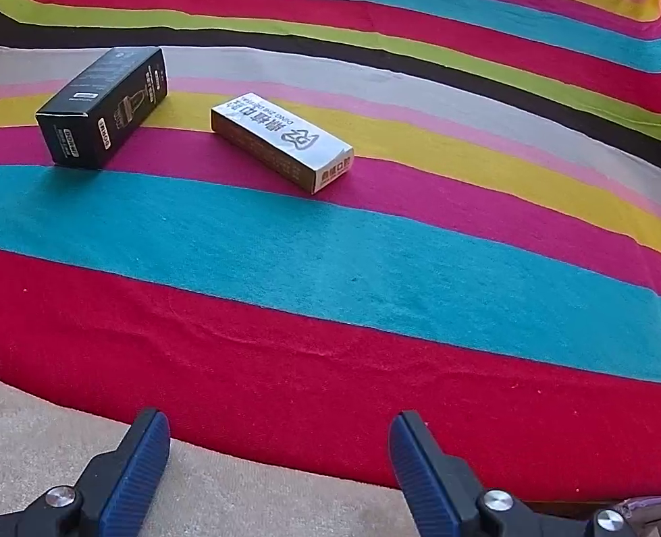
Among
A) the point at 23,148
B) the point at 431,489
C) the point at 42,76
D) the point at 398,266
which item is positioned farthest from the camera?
the point at 42,76

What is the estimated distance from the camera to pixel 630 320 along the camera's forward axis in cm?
19.0

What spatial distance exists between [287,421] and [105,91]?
0.612 ft

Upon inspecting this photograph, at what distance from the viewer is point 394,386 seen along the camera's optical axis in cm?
15.1

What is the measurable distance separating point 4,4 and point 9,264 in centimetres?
37.5

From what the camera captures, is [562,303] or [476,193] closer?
[562,303]

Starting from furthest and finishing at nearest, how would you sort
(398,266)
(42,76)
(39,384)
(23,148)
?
(42,76) > (23,148) > (398,266) > (39,384)

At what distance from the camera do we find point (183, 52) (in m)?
0.296

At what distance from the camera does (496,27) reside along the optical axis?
0.384m

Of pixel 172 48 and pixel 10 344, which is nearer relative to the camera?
pixel 10 344

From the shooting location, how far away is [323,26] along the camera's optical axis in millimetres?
355

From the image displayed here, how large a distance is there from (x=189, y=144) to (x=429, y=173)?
13.6cm

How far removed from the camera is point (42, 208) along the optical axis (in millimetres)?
180

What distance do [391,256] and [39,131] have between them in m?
0.240

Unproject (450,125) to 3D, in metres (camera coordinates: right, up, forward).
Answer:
(0.084, 0.099, 0.268)

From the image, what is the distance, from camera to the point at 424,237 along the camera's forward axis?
19.8cm

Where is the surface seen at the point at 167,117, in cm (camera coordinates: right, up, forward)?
(-9.9, 9.7, 23.4)

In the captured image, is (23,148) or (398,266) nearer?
(398,266)

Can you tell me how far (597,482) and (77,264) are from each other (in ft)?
0.821

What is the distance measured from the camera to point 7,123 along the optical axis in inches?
8.88

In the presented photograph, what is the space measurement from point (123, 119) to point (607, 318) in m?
0.286

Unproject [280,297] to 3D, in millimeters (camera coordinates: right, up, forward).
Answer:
(-20, -12, 167)

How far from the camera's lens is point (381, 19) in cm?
37.3
